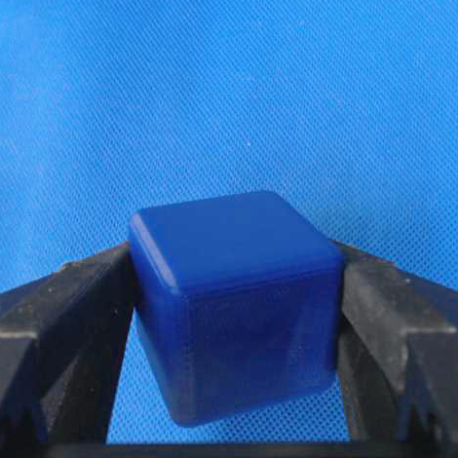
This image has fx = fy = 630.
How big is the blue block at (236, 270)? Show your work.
Actual size ≈ 4.9 cm
Edges: (225, 197), (257, 405)
Size in pixels = √((257 - 225)² + (405 - 197)²) = 210 px
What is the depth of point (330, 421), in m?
0.183
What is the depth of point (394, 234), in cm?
19.6
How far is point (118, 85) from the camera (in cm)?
21.4
